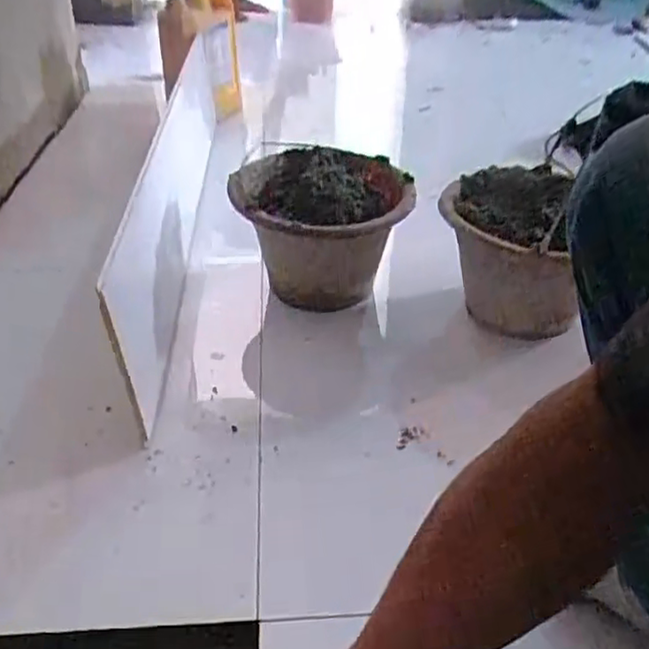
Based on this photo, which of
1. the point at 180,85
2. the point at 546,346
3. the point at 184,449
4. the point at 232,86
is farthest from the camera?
the point at 232,86

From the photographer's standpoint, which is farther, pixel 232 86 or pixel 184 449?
pixel 232 86

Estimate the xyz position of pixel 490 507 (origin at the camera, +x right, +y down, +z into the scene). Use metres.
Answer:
(0.092, 0.102, 0.371)

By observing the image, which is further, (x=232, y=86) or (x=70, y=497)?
(x=232, y=86)

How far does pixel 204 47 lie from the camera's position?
1.67m

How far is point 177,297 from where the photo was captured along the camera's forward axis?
1.08m

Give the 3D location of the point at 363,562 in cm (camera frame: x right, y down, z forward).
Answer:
(4.3, 25.8, 72.6)

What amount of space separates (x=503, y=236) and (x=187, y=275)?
0.49 metres

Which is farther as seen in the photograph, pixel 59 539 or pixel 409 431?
pixel 409 431

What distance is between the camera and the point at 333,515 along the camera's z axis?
28.75 inches

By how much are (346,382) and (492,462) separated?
2.284 ft

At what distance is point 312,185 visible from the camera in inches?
38.19

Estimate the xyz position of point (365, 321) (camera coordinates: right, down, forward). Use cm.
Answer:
(6.3, -0.5, 102.0)

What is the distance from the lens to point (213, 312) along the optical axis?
3.716 feet

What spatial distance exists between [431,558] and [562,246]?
1.753 ft

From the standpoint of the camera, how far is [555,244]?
799 millimetres

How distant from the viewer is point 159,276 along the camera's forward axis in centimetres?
103.3

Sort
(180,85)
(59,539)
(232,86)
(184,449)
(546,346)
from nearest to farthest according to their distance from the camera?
(59,539)
(184,449)
(546,346)
(180,85)
(232,86)

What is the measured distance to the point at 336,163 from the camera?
3.278 feet

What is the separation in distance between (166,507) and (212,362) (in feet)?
1.71

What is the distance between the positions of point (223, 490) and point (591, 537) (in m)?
0.43

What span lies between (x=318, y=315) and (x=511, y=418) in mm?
323

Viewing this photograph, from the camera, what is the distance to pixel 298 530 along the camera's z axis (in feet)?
2.36
